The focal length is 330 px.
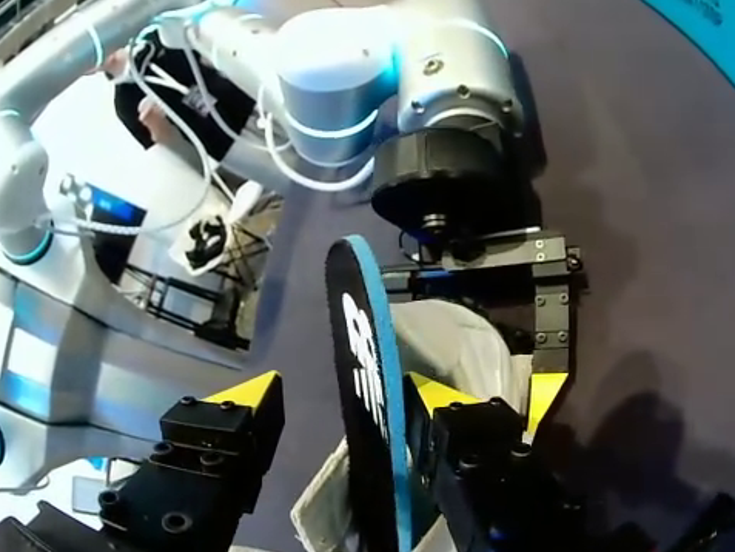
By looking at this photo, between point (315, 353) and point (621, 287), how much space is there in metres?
0.294

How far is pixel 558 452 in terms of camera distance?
15.1cm

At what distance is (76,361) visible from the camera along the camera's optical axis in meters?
0.392

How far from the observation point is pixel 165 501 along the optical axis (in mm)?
48

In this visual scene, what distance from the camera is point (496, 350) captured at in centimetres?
14.9

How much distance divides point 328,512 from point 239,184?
2.390 m

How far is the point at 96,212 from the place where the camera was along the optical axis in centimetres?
190.7

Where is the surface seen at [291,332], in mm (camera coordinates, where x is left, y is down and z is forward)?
(92, 70, 388)

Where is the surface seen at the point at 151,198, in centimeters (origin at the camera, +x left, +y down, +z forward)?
(184.8, -65.1, 228.3)

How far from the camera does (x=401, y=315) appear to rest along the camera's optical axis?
13.1cm

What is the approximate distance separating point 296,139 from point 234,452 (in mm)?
325

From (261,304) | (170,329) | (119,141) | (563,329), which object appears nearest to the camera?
(563,329)

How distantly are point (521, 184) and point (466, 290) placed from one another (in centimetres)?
10.9

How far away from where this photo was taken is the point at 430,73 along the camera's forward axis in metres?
0.189

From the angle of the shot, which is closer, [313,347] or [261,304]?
[313,347]

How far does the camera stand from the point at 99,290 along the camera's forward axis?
0.479 m

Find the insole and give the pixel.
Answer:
[369, 387]

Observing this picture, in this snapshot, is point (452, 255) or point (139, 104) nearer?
point (452, 255)
